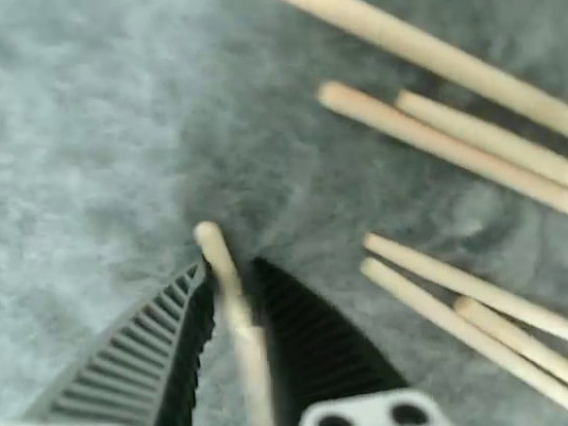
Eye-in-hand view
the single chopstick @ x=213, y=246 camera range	11cm
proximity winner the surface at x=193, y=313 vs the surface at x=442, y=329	the surface at x=193, y=313
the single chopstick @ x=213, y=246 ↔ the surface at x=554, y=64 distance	8cm
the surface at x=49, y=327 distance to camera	12cm
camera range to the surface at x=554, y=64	10cm
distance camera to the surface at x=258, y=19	9cm
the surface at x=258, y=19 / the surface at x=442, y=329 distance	9cm
